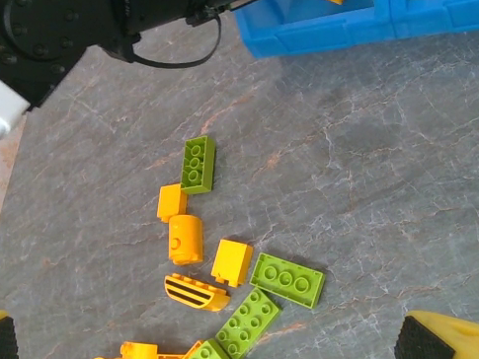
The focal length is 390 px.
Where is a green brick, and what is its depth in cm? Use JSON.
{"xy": [295, 282], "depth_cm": 34.1}
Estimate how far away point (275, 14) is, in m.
0.452
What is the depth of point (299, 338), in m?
0.334
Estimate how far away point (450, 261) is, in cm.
29.2
